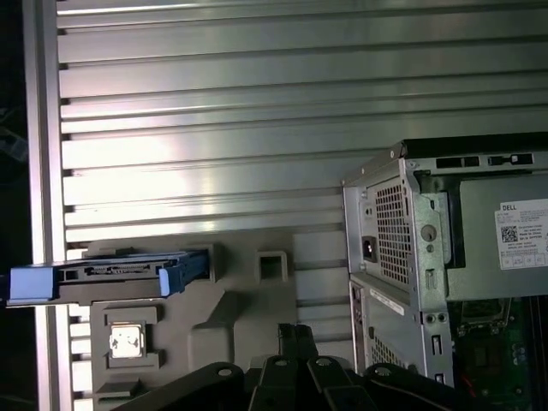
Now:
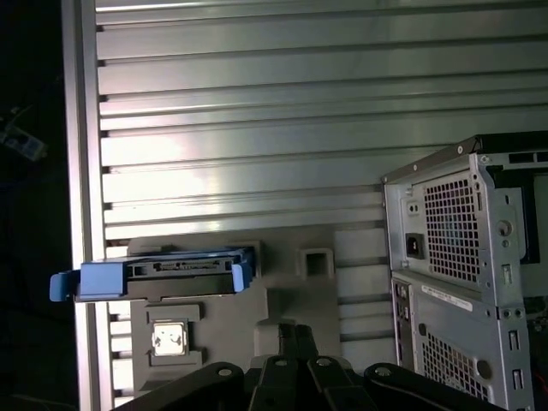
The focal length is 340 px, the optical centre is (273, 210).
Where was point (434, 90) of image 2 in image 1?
[395, 93]
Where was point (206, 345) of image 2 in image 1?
[165, 347]
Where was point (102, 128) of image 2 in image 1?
[63, 131]
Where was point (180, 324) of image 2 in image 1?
[137, 327]
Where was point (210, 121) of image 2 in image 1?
[170, 124]
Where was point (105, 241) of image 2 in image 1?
[66, 243]
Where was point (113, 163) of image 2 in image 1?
[75, 166]
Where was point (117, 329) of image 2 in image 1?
[77, 331]
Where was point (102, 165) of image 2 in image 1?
[63, 168]
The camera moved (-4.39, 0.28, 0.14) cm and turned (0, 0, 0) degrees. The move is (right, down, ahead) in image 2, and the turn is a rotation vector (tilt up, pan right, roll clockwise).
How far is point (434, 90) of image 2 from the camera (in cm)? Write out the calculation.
Match in image 1: (395, 93)
Lens distortion: small
Corrected for the turn = (395, 93) rotated by (0, 0, 0) degrees = (395, 93)
Shift in x = 395 − 434 = -39 px
Pixels from centre = 395 − 273 = 122 px
Depth = (focal length × move right − pixels from centre × move ahead) ÷ shift = (340 × (-4.39) − 122 × 0.14) ÷ (-39) = (-1492.6 − 17.08) ÷ (-39) = -1509.68 ÷ (-39) = 38.7 cm
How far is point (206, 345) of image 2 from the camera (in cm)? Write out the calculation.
Match in image 1: (165, 347)
Lens distortion: small
Corrected for the turn = (165, 347) rotated by (0, 0, 0) degrees = (165, 347)
Shift in x = 165 − 206 = -41 px
Pixels from centre = 165 − 273 = -108 px
Depth = (focal length × move right − pixels from centre × move ahead) ÷ shift = (340 × (-4.39) − (-108) × 0.14) ÷ (-41) = (-1492.6 − (-15.12)) ÷ (-41) = -1477.48 ÷ (-41) = 36.0 cm
